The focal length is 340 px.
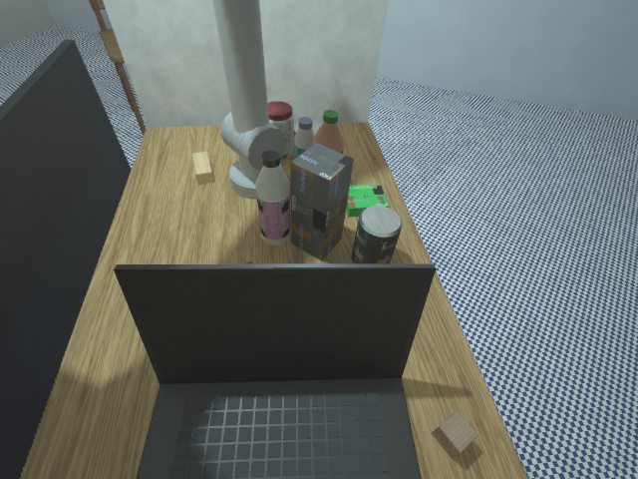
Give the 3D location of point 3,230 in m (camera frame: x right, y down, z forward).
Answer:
(-0.483, -0.015, 0.519)

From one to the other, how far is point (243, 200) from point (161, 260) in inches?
8.42

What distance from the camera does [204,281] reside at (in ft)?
1.20

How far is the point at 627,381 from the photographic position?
1.17m

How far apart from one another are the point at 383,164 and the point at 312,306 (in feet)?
1.85

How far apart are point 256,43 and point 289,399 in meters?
0.55

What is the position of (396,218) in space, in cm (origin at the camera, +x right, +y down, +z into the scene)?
(13.1, -3.6, 57.4)

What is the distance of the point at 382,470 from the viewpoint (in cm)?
41.7

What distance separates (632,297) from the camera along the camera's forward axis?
140.1 cm

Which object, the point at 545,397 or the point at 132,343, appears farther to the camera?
the point at 545,397

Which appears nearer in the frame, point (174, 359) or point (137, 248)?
point (174, 359)

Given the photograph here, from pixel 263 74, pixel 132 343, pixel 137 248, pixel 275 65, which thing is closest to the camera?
pixel 132 343

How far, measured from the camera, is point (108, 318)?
1.784ft

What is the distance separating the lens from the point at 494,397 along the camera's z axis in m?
1.11

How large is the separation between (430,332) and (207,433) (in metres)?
0.36

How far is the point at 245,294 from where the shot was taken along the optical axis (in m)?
0.38

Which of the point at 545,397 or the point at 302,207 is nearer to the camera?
the point at 302,207

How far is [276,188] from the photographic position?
22.24 inches

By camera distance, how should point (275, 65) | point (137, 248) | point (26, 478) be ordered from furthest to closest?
point (275, 65), point (137, 248), point (26, 478)

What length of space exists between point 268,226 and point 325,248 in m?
0.11

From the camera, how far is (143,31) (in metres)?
0.79

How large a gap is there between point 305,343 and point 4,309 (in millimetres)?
463

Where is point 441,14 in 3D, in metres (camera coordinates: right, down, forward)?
(0.827, -1.523, 2.296)
